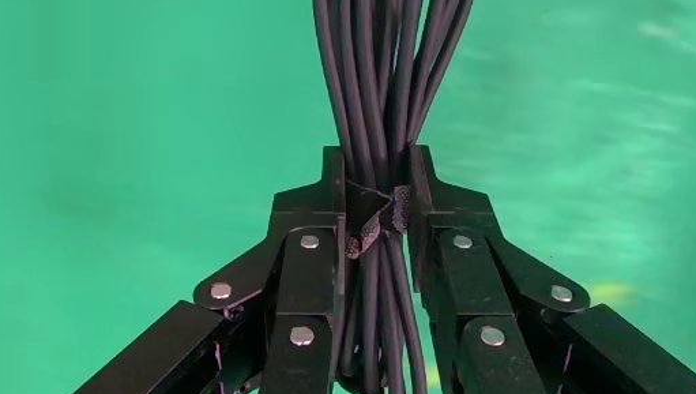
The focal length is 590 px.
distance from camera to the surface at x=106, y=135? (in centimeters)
Somewhere near 30.0 cm.
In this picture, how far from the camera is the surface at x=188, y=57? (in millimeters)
Its depth is about 285 mm.
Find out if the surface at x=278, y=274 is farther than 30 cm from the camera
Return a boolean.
False
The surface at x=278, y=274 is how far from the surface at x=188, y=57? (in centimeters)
~19.6 cm
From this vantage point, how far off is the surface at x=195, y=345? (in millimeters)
The surface at x=195, y=345 sits about 97 mm away.
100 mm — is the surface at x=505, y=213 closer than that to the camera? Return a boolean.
False
